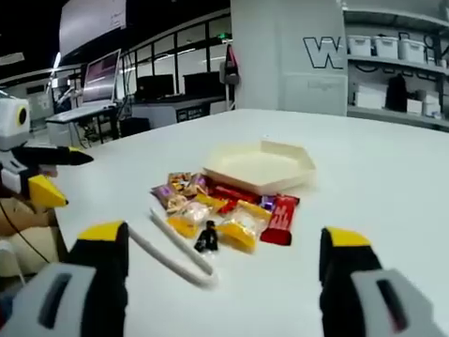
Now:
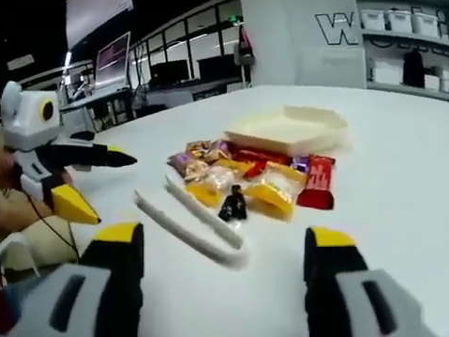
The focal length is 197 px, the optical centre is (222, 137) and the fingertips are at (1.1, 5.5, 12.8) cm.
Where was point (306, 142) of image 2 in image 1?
[273, 184]
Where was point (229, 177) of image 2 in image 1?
[204, 214]
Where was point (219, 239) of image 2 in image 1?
[194, 266]
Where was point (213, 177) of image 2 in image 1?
[191, 213]
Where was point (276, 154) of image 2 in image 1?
[247, 193]
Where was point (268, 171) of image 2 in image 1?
[238, 209]
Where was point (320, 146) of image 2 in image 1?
[288, 186]
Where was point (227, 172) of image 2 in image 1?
[203, 208]
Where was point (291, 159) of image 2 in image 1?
[261, 197]
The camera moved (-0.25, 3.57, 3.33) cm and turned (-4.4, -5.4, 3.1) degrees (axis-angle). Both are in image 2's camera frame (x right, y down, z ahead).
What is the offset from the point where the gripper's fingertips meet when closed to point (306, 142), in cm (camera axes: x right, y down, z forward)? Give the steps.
Match in image 1: (273, 184)
Lens distortion: too large to triangulate
Depth ≈ 23.8 cm
Right of the camera ≈ 10.8 cm
Down from the camera ≈ 0.6 cm
Offset = (right, down, depth) − fingertips = (10.8, 0.6, 23.8) − (1.1, 5.5, 12.8) = (9.7, -4.9, 11.0) cm
Between the fingers? no
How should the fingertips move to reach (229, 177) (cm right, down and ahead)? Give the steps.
Match in image 1: (204, 214)
Lens distortion: too large to triangulate
Depth ≈ 21.5 cm
Right of the camera = (x − centre x) × depth ÷ focal length = (229 − 222) × 21.5 ÷ 197 = 0.8 cm
Down from the camera = (y − centre y) × depth ÷ focal length = (177 − 137) × 21.5 ÷ 197 = 4.4 cm
Offset = (right, down, depth) − fingertips = (0.8, 4.4, 21.5) − (1.1, 5.5, 12.8) = (-0.3, -1.1, 8.7) cm
Between the fingers? no
